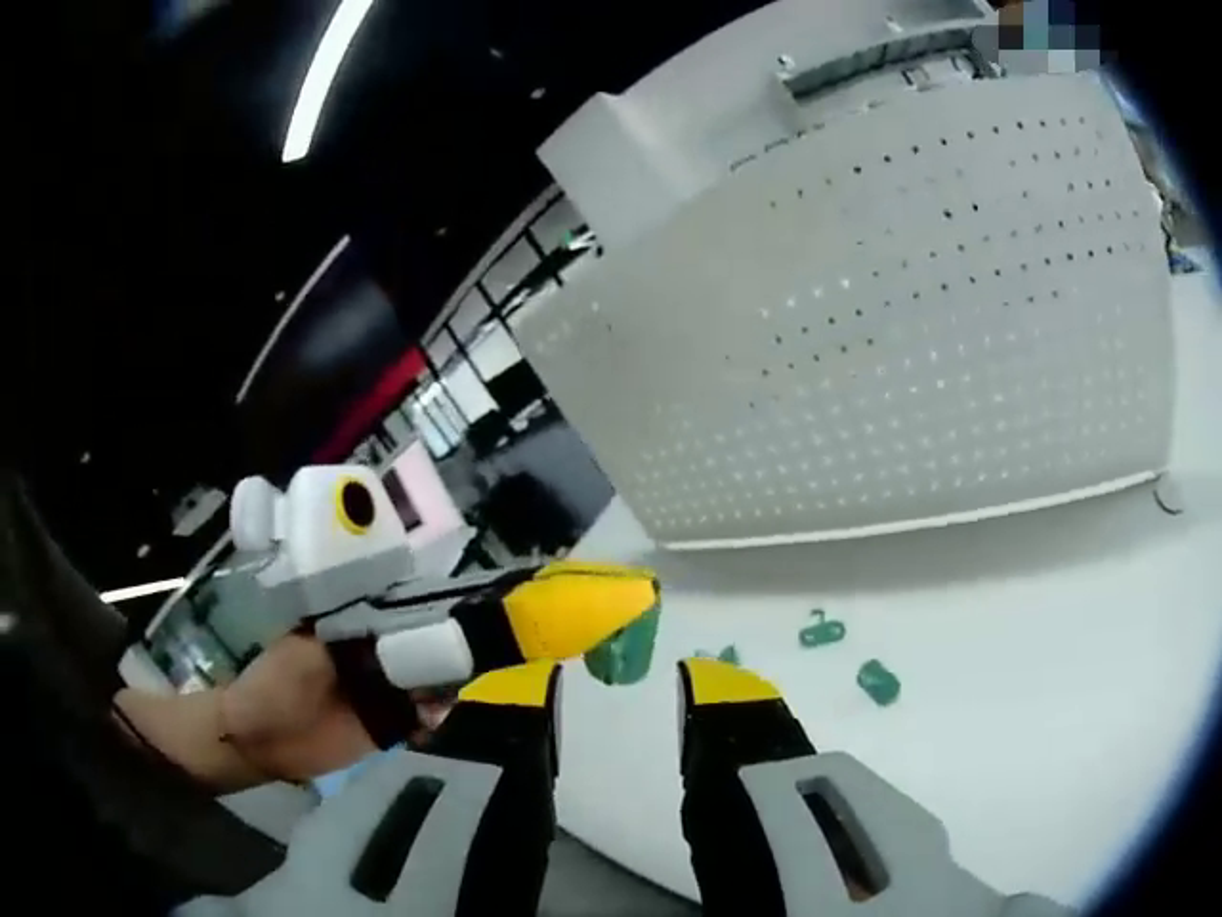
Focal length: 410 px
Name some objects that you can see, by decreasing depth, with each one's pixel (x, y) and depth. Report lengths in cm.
- green plastic object: [820, 633], 30.6 cm
- green plastic object: [881, 684], 22.9 cm
- green plastic object: [625, 658], 13.1 cm

